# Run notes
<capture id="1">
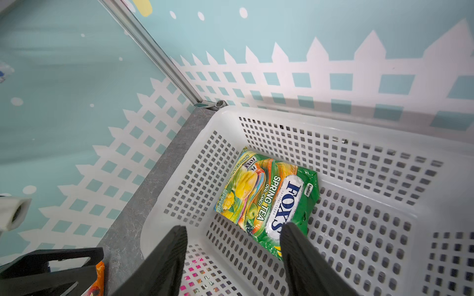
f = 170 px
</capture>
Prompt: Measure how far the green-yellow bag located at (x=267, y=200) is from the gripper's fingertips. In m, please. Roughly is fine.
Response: around 0.19 meters

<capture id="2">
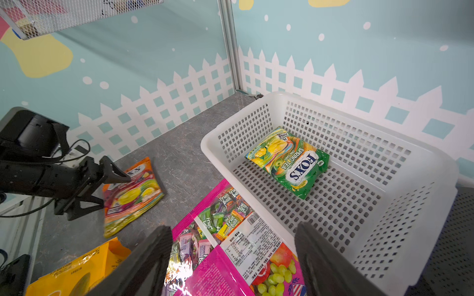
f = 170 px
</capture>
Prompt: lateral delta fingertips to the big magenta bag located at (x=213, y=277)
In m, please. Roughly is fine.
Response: 0.03 meters to the left

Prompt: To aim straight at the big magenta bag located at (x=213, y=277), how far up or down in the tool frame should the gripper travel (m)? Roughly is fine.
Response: 0.19 meters down

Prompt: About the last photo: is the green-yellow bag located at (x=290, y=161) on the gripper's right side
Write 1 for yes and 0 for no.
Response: 1

